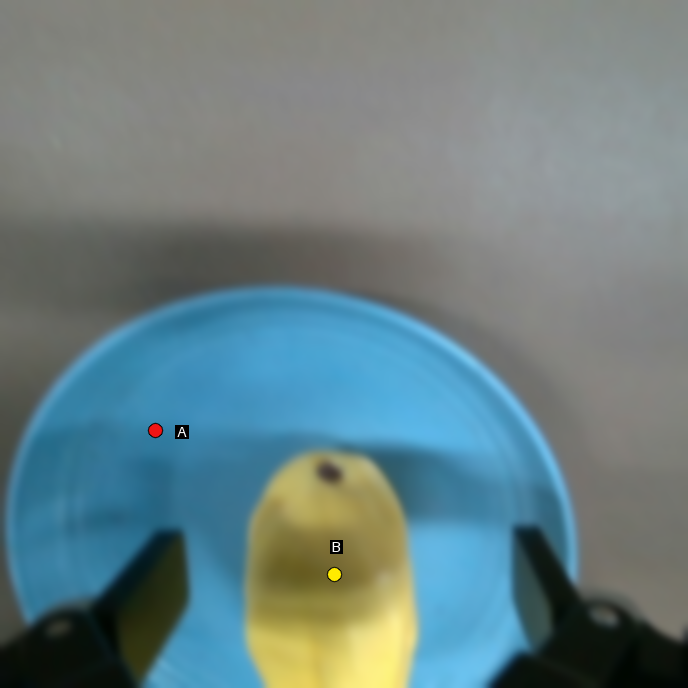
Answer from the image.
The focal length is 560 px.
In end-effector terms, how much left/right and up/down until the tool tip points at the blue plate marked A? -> You point straight at the blue plate marked A after moving 2.8 inches left and 1.0 inches up.
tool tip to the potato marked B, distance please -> The potato marked B sits 0.8 inches from the gripper's fingertips.
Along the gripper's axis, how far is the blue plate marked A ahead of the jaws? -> Depth-wise, along the approach, the blue plate marked A lies in front of the fingers by 1.4 inches.
